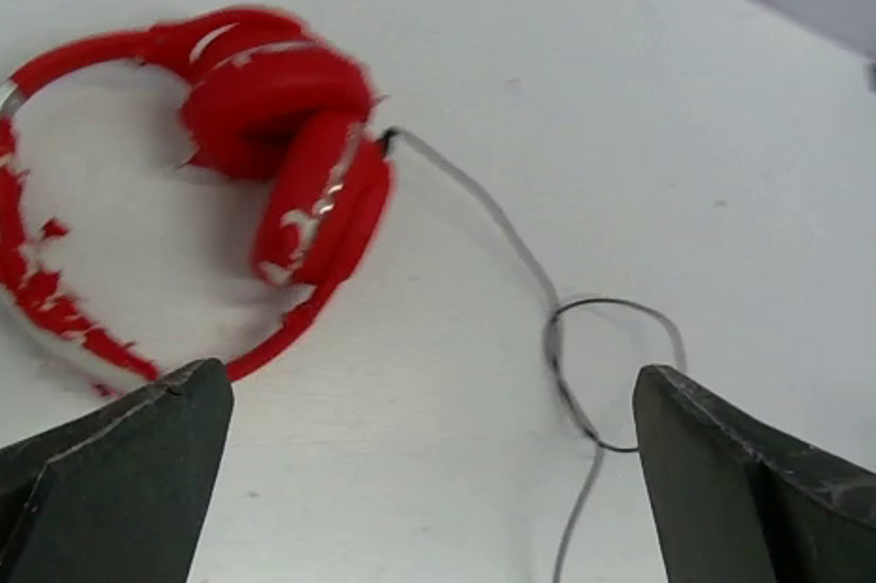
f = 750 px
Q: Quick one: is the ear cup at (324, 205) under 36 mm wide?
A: No.
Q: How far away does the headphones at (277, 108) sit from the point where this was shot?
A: 331 mm.
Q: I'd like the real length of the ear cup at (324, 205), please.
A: 80 mm.
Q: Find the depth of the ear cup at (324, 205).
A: 330 mm.
